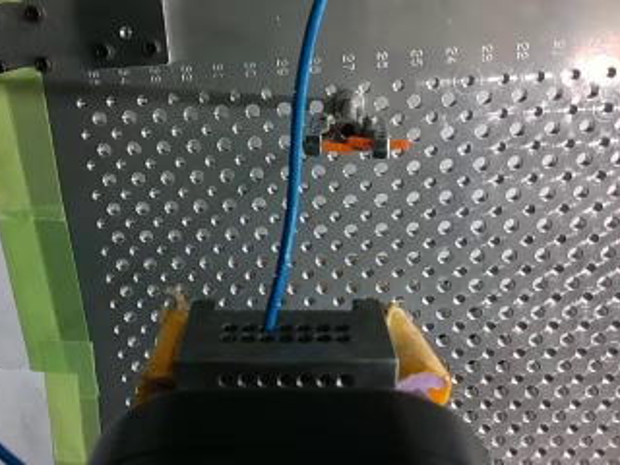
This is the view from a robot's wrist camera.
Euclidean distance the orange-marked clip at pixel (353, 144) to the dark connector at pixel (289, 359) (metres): 0.124
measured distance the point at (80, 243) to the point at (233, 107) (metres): 0.144
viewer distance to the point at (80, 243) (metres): 0.398
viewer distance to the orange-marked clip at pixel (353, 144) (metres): 0.213
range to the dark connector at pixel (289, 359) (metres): 0.103
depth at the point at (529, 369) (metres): 0.410
